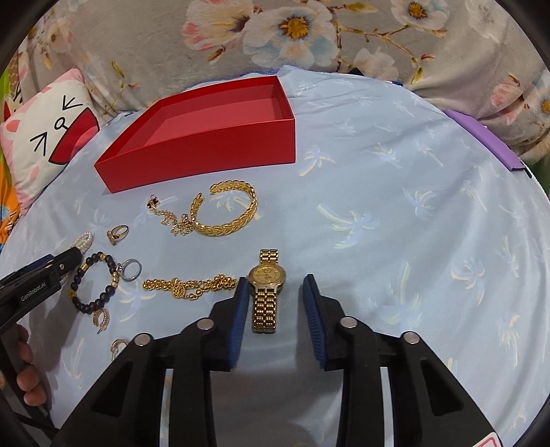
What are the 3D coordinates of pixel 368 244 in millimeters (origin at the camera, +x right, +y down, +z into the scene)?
(65, 9, 142)

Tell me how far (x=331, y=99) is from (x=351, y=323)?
0.369 metres

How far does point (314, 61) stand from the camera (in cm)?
39.1

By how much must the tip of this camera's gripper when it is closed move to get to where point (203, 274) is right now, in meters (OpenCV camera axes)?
(-0.051, -0.007, 0.007)

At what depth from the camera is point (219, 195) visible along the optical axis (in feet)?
0.614

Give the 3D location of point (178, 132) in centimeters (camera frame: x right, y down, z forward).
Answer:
(-15.9, -16.1, 29.4)

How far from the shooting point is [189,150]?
0.186 m

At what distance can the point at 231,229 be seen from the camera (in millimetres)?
158

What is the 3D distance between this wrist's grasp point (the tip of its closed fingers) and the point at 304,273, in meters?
0.020

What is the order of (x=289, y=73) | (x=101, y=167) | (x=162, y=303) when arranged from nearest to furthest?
(x=162, y=303)
(x=101, y=167)
(x=289, y=73)

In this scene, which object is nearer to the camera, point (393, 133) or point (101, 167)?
point (101, 167)

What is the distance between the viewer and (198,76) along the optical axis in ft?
1.370

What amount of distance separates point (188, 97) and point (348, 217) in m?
0.378

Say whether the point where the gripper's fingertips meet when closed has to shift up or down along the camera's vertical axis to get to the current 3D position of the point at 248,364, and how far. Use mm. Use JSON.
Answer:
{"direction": "down", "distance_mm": 35}

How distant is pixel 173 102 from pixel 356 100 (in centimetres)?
34.8

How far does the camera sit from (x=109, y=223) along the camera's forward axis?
0.178 metres

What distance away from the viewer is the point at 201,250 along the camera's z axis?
0.150 metres

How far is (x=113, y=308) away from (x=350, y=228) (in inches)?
7.53

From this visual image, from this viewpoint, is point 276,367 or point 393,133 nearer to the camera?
point 276,367

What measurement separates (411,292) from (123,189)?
30.8 centimetres

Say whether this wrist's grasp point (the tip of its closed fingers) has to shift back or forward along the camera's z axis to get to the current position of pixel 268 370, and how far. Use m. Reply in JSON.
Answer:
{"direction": "back", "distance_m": 0.033}

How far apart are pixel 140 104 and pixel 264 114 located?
0.452 m

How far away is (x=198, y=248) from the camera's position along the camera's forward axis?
151 mm

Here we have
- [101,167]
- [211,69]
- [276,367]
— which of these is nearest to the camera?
[276,367]

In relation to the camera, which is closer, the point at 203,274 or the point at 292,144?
the point at 203,274

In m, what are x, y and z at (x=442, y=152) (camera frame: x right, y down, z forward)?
(0.250, -0.119, 0.231)

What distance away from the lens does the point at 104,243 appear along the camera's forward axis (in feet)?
0.526
